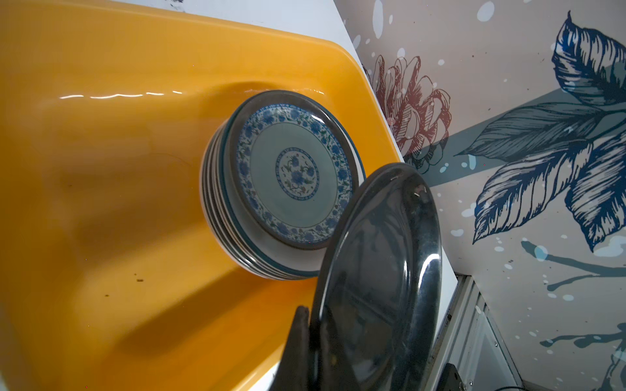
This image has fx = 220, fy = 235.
Q: which one closer to camera, the spot at pixel (536, 54) or the spot at pixel (126, 115)?
A: The spot at pixel (126, 115).
Q: If you measured from the camera, how much farther would the spot at pixel (404, 64) be than the spot at pixel (409, 313) in cm?
A: 30.0 cm.
Q: Is the spot at pixel (203, 105) in excess of 30 cm from the lens? Yes or no?
A: No.
Q: Can you measure the spot at pixel (203, 105) to the spot at pixel (409, 313) in cm?
A: 26.4 cm.
Q: distance between the spot at pixel (52, 306) and the spot at pixel (126, 115) in cm?
A: 14.0 cm.
Q: How far back from the lens is the spot at pixel (52, 306) in cm?
A: 13.8 cm.
